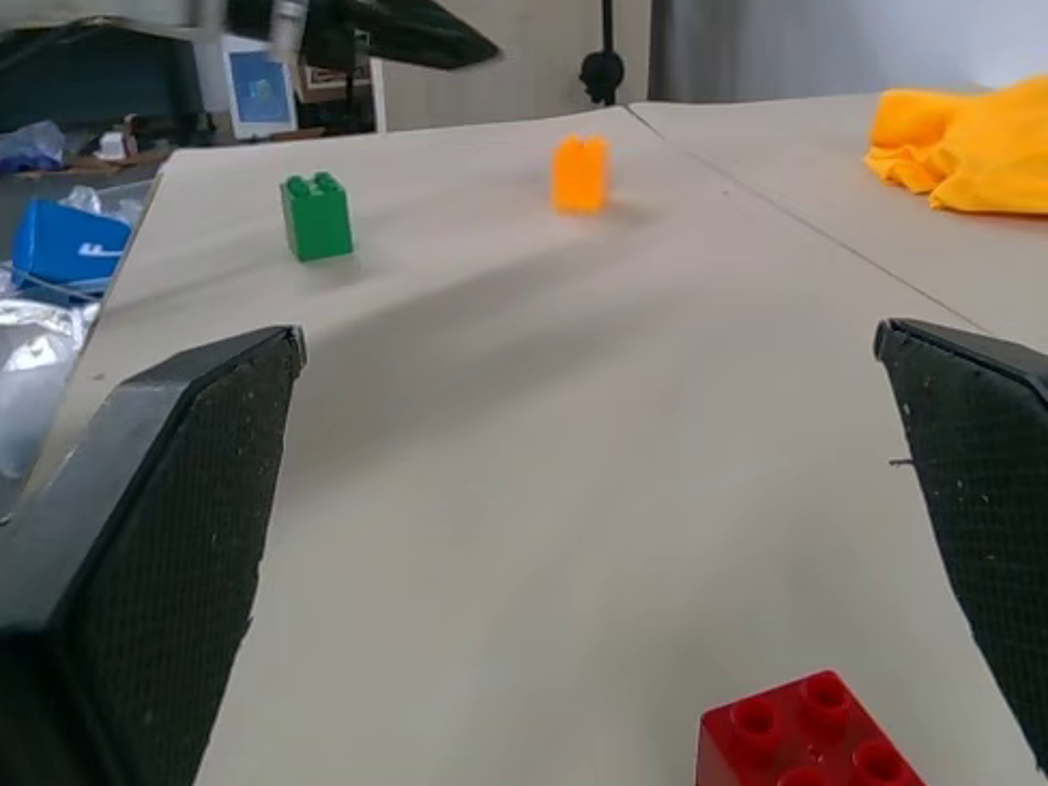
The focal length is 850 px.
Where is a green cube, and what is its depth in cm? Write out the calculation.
Location: (316, 200)
Endpoints: (310, 178), (324, 259)
Apparent size = sqrt((324 - 310)^2 + (259 - 178)^2) = 82 px
True size: about 4.7 cm
Depth = focal length * true size / apparent size = 850 * 4.7 / 82 = 48.7 cm
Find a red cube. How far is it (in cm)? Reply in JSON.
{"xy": [797, 741], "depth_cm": 15.8}
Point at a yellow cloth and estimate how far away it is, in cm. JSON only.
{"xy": [1031, 147], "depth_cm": 56.5}
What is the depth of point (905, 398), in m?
0.10
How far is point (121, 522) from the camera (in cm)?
6.1
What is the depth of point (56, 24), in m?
0.39
